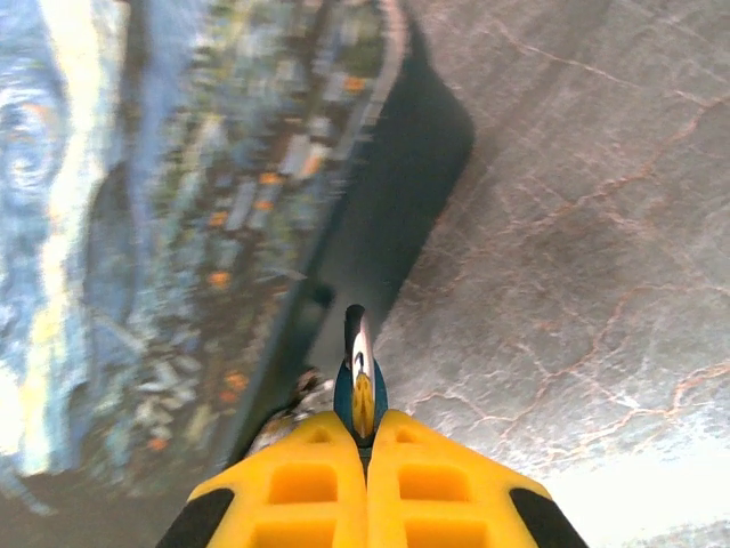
Query: Quick sanity check: the blue swirl-painted rectangular tin located at 160,228 more than 17 centimetres out from the camera?
[1] Yes [2] No
Result: [2]
Query: Quick sanity check: the thin key located at 361,347 more than 15 centimetres out from the camera?
[1] Yes [2] No
Result: [2]
Query: Quick sanity check: point 456,217 more than 22 centimetres out from the camera?
[1] No [2] Yes
Result: [1]
Query: Quick sanity check: point 94,363 more than 3.9 centimetres out from the camera?
[1] No [2] Yes
Result: [2]
Query: Quick sanity check: point 268,506 more than 4 centimetres out from the camera?
[1] Yes [2] No
Result: [1]
Query: Quick sanity check: point 128,53 more than 20 centimetres out from the camera?
[1] Yes [2] No
Result: [2]
Query: Can you tell how far point 516,34 is from the camera?
[1] 24.0 centimetres [2] 6.2 centimetres [3] 12.2 centimetres
Result: [3]
Query: Compute the norm of the vector from the blue swirl-painted rectangular tin located at 160,228 to the thin key located at 361,347.
[1] 2.4 centimetres [2] 6.9 centimetres [3] 4.0 centimetres
Result: [3]
